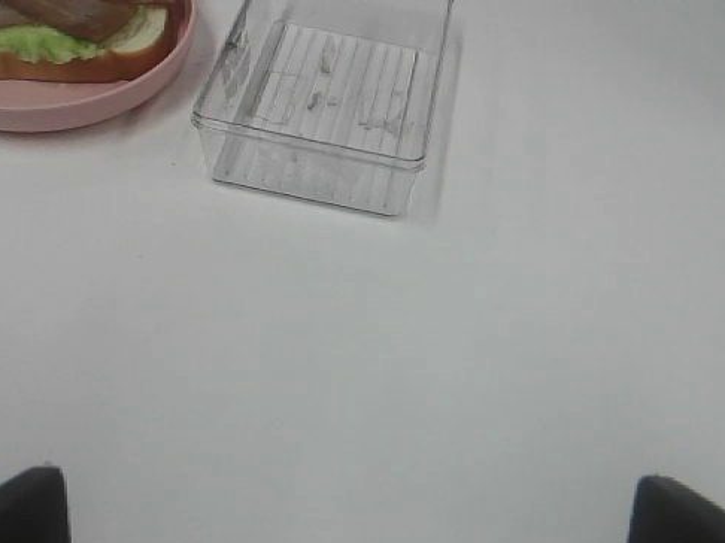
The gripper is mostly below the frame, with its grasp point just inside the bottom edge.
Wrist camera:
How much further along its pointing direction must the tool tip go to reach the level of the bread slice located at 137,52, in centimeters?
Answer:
40.4 cm
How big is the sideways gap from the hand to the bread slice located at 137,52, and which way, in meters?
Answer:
0.128 m left
